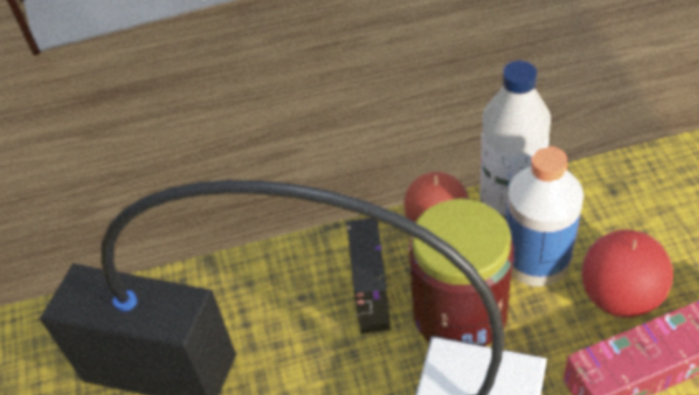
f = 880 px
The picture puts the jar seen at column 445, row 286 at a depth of 0.72 m.
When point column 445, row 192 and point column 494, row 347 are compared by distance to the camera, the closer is point column 494, row 347.
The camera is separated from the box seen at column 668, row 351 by 0.73 m.
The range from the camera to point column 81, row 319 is 0.73 m.
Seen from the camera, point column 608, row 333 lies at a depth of 0.79 m.
